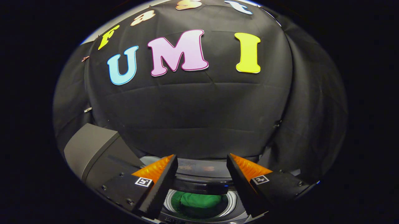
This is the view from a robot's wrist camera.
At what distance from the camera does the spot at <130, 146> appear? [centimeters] 88.2 centimeters
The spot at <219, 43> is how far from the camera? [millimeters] 406 millimeters
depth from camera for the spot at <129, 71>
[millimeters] 482 millimeters
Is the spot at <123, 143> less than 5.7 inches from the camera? No
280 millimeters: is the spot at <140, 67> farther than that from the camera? Yes
